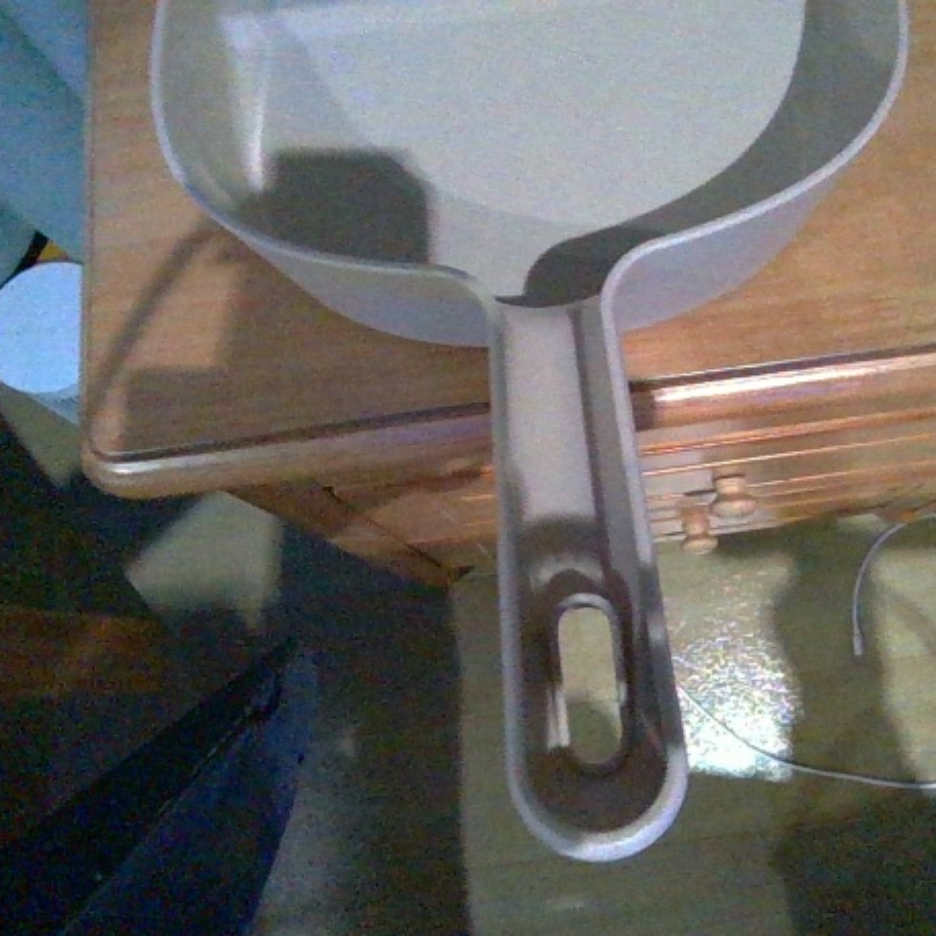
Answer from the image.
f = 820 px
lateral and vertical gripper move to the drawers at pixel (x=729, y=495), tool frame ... 3.0 inches to the right, 5.5 inches down.
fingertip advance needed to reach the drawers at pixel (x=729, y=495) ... 11.5 inches.
